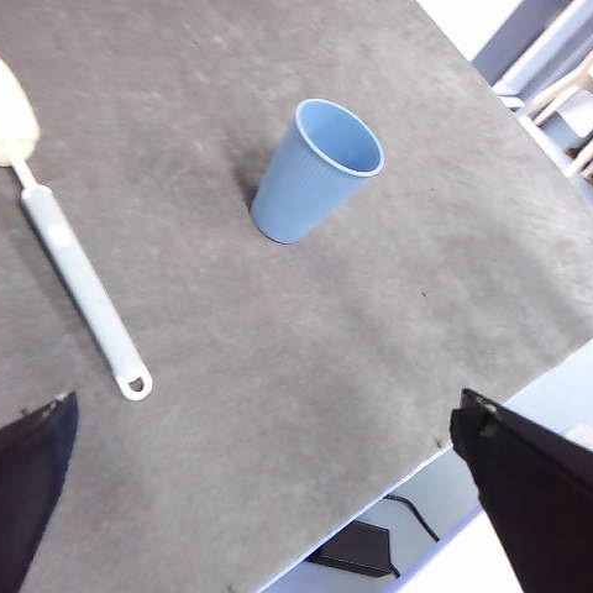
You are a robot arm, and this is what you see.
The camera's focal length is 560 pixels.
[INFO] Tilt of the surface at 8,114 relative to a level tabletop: 33 deg
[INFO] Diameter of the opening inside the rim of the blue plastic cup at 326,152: 0.080 meters
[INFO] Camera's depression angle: 43 deg
